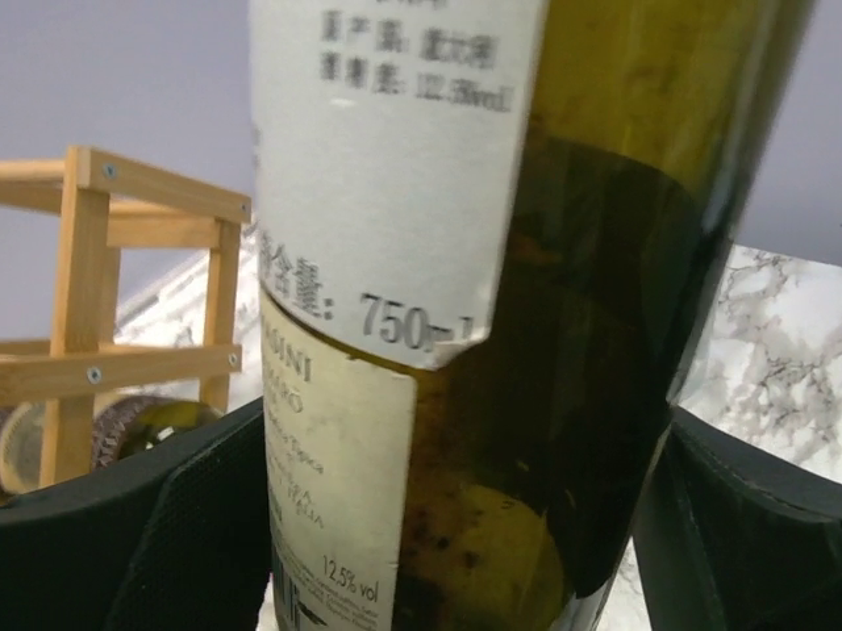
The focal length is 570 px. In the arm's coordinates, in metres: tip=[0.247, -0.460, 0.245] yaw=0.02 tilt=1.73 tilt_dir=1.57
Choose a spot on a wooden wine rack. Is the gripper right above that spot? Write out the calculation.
Wooden wine rack: pixel (57, 362)
Where the gripper would land: below the image
Offset right in the image ≈ -0.201 m
Offset up in the image ≈ 0.091 m
Image right, in the arm's axes = (cos(yaw), sin(yaw)) = (cos(0.02), sin(0.02)) = (1.000, 0.020)
Image up, in the arm's axes = (-sin(yaw), cos(yaw)) = (-0.020, 1.000)
Move = offset right × image right + offset up × image up = -0.201 × (1.000, 0.020) + 0.091 × (-0.020, 1.000) = (-0.203, 0.087) m
Target = tip + move = (0.247, -0.460) + (-0.203, 0.087) = (0.044, -0.373) m
Length of the move = √((-0.203)² + 0.087²) = 0.221 m
Lined up (within 0.02 m)? 0.221 ≥ 0.02, so no
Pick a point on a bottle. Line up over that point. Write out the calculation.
Bottle: pixel (463, 360)
Where the gripper would land: below the image
Offset right in the image ≈ 0.012 m
Offset up in the image ≈ -0.052 m (measured parallel to the ground, though from here the point appears above the landing spot)
Image right, in the arm's axes = (cos(yaw), sin(yaw)) = (cos(0.02), sin(0.02)) = (1.000, 0.020)
Image up, in the arm's axes = (-sin(yaw), cos(yaw)) = (-0.020, 1.000)
Move = offset right × image right + offset up × image up = 0.012 × (1.000, 0.020) + (-0.052) × (-0.020, 1.000) = (0.013, -0.052) m
Target = tip + move = (0.247, -0.460) + (0.013, -0.052) = (0.260, -0.512) m
Length of the move = √(0.013² + (-0.052)²) = 0.054 m
Lined up already (within 0.02 m)? 0.054 ≥ 0.02, so no
